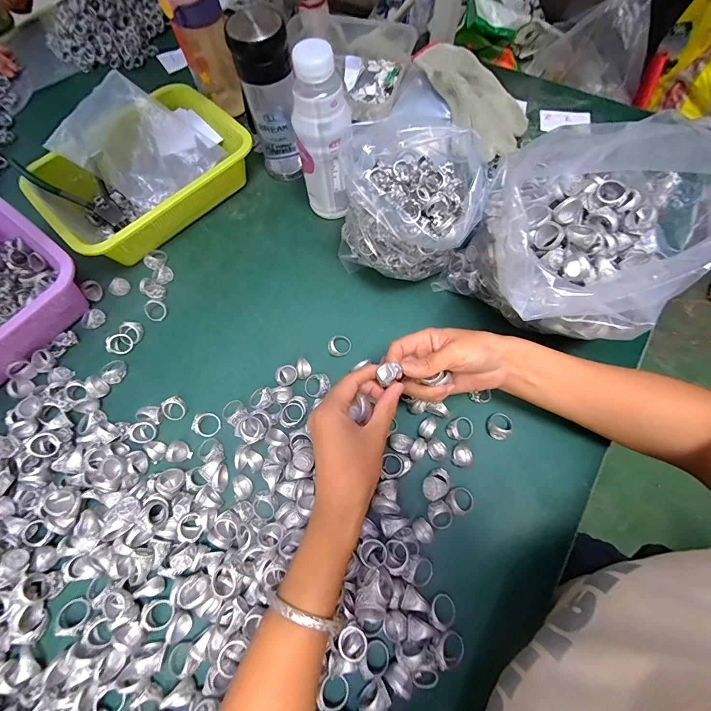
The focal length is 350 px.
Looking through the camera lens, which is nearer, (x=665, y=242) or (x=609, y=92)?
(x=665, y=242)

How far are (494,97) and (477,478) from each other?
54.0cm

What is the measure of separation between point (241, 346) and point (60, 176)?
1.322 feet

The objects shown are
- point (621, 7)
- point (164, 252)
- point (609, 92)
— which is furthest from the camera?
point (609, 92)

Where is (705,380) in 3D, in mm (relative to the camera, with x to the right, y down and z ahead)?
(1131, 82, 1140)

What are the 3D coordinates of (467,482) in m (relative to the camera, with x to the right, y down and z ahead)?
(0.118, 0.134, 0.372)

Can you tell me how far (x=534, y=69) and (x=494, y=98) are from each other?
3.459ft

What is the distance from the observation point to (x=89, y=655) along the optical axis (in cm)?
32.0

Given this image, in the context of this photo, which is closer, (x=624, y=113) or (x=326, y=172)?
(x=326, y=172)

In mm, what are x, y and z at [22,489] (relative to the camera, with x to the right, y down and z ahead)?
(-357, 144, 379)

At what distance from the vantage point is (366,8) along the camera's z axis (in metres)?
1.857

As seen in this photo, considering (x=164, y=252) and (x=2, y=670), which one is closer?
(x=2, y=670)

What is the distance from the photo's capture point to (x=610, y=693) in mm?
191

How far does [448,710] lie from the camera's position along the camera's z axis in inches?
12.13

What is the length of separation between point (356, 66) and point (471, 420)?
0.593 metres

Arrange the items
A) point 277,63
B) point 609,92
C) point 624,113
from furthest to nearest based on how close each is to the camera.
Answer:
1. point 609,92
2. point 624,113
3. point 277,63

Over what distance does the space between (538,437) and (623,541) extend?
935 mm

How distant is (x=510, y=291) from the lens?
0.317 meters

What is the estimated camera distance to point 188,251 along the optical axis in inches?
19.60

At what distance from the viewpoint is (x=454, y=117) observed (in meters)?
0.514

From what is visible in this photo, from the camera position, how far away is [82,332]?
0.452 metres

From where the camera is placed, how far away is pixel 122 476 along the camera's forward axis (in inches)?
14.66

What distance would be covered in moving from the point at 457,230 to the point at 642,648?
0.330 metres
